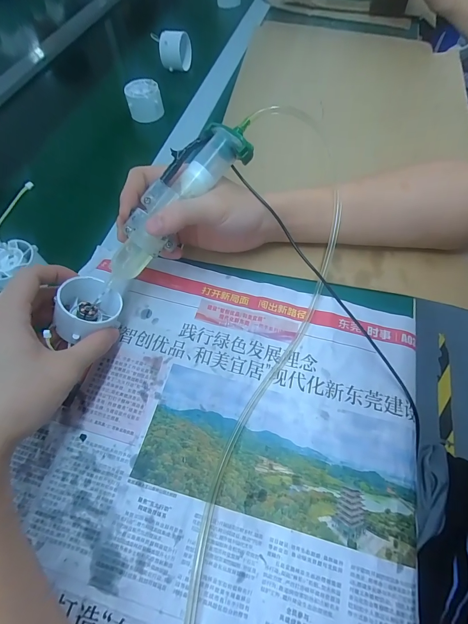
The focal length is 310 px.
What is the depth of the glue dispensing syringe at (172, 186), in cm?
26.9
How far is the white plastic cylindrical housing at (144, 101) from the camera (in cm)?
47.4
